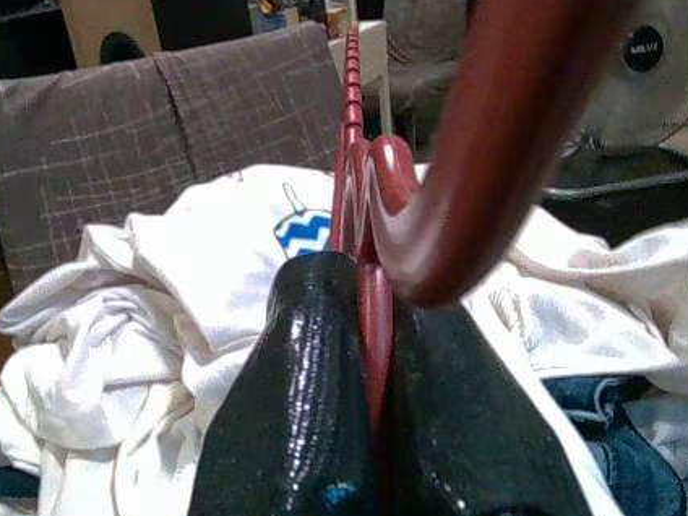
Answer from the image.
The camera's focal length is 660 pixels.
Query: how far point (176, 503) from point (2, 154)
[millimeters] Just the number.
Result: 412
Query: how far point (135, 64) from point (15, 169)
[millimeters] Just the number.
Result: 155
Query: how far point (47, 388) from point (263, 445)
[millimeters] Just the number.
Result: 274
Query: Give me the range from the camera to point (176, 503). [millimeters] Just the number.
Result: 268
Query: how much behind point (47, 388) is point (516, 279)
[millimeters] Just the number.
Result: 62
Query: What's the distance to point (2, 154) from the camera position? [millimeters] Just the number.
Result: 554
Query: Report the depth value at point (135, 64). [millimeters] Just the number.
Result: 626
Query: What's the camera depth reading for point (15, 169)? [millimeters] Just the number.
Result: 558
